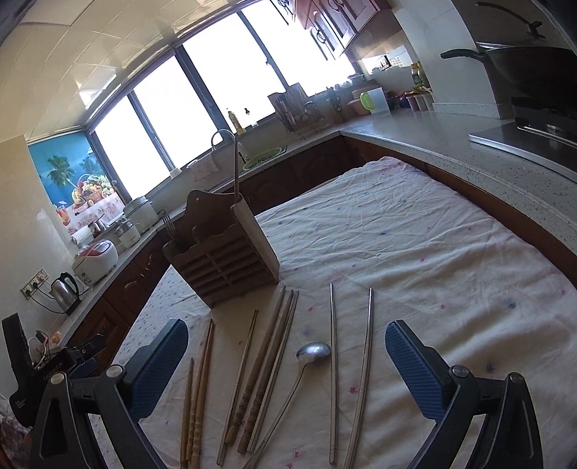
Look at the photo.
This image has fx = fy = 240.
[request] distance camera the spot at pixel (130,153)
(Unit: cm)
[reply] Around 200.5 centimetres.
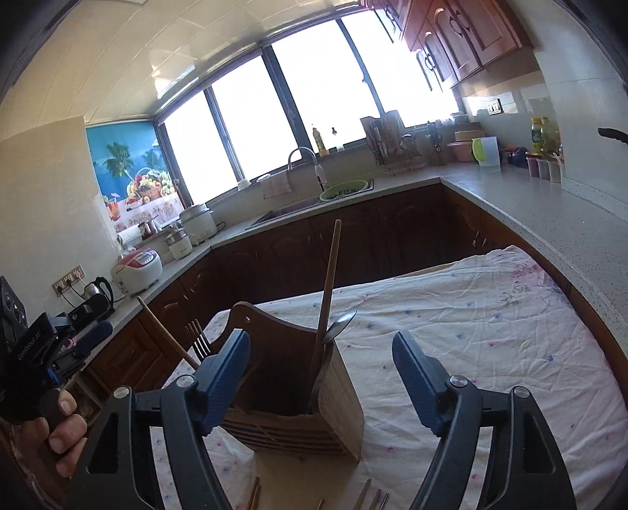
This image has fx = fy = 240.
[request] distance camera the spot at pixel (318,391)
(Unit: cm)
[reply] Around 15.0 centimetres.
